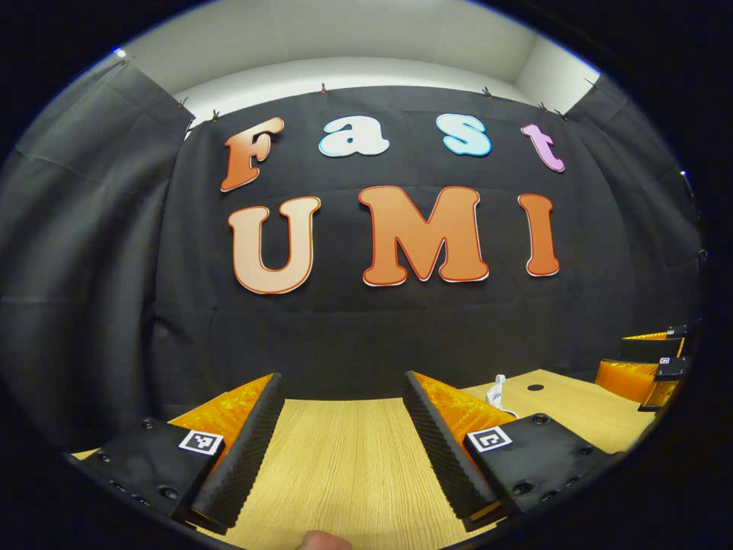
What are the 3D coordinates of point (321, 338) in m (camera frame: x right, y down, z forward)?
(-0.127, 0.204, 0.665)

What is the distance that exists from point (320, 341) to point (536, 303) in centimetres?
72.2

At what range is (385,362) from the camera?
658mm

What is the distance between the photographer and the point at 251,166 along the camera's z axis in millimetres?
736

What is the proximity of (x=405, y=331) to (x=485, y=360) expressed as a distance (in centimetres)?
29.2

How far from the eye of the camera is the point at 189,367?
623 mm

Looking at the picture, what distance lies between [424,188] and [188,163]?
0.958 meters

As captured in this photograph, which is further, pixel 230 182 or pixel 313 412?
pixel 230 182

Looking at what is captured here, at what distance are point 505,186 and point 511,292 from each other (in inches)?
16.95

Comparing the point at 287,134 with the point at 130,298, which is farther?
the point at 287,134

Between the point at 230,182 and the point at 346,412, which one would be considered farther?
the point at 230,182

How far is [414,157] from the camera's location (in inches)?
28.95

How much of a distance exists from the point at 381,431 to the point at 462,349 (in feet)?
1.164

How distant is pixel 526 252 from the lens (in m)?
0.699

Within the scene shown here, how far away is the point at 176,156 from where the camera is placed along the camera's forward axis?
0.721m

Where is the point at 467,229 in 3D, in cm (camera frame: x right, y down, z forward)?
(31.5, -15.9, 70.0)

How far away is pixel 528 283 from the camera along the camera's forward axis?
0.689 m

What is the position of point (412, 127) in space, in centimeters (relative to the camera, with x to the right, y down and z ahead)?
(19.3, -63.4, 75.9)

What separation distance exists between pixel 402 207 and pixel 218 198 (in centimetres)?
64.0

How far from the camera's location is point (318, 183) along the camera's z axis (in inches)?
28.42

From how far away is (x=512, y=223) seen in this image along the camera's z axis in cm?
71.1
